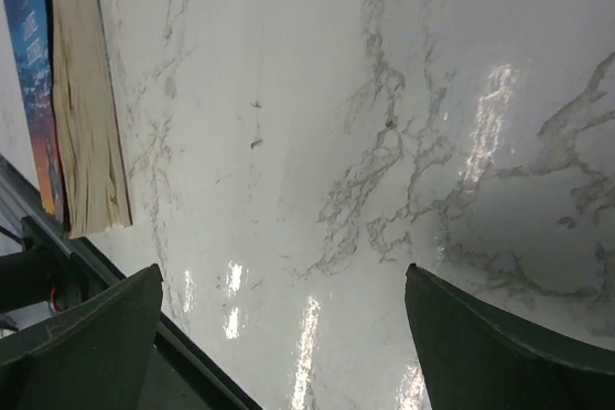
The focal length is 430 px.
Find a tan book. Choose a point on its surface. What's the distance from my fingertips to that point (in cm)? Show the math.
Where the fingertips would meet: pixel (282, 278), depth ≈ 14.9 cm
Tan book: pixel (83, 95), depth ≈ 30.3 cm
Forward = object depth − fingertip depth = 30.3 − 14.9 = 15.4 cm
Right of the fingertips ≈ -14.3 cm
Down from the fingertips ≈ -10.8 cm
Distance = √(forward² + right² + down²) = √(15.4² + (-14.3)² + (-10.8)²) = 23.6 cm
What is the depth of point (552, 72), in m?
0.118
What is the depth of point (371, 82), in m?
0.160
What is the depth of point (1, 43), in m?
0.498
